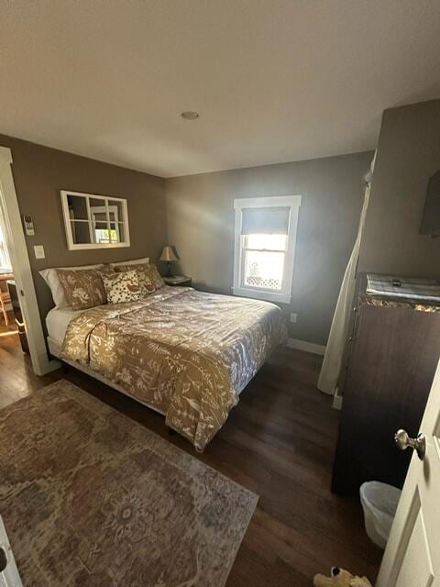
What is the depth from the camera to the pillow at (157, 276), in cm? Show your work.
Opposite edges: (149, 263), (161, 288)
True span parallel to the image plane ~ 37.0 cm
Span in the image = sqrt((161 - 149)**2 + (288 - 263)**2) = 28 px
Focal length ~ 230 px
Depth = focal length * true span / span in the image = 230 * 37.0 / 28 = 303.9 cm
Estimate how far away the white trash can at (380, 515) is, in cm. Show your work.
Opposite edges: (388, 484), (372, 542)
True span parallel to the image plane ~ 28.1 cm
Span in the image = sqrt((388 - 372)**2 + (542 - 484)**2) = 60 px
Depth = focal length * true span / span in the image = 230 * 28.1 / 60 = 107.7 cm
